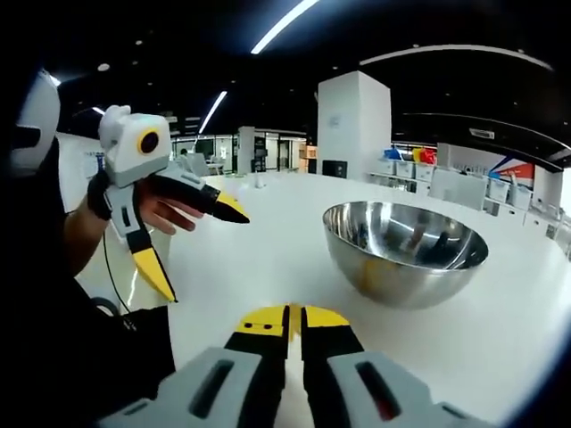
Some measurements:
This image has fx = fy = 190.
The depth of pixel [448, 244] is seventeen centimetres.
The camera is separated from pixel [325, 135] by three hundred seventeen centimetres.
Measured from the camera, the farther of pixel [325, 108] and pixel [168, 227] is pixel [325, 108].
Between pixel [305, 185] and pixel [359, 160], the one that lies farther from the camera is pixel [359, 160].
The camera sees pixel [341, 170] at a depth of two hundred seventy-six centimetres.
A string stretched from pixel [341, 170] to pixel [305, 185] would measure one hundred ninety-one centimetres.
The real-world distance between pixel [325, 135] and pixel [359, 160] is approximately ninety-three centimetres.
